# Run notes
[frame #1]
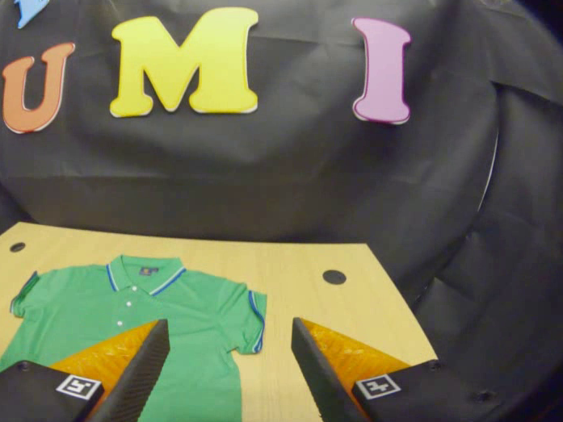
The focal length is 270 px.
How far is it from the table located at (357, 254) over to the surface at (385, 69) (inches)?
20.5 in
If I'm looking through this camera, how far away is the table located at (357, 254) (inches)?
25.9 in
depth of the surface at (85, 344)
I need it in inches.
10.6 in
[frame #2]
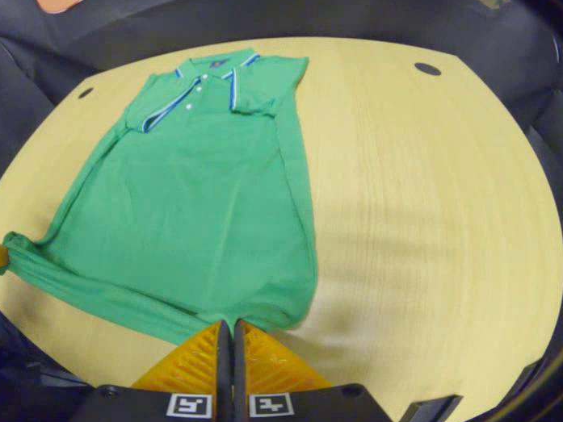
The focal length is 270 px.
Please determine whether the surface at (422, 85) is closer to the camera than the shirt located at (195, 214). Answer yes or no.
No
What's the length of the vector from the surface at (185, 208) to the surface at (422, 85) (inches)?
16.8 in
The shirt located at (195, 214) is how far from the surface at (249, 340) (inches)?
6.6 in
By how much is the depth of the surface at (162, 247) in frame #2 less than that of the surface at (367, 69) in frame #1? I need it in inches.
9.8 in
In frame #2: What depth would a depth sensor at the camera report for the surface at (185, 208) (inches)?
10.0 in
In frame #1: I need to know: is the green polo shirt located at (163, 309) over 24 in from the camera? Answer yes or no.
No
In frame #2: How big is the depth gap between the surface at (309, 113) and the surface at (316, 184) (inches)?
2.4 in
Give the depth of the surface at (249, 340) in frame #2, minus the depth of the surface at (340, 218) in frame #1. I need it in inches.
-21.3 in
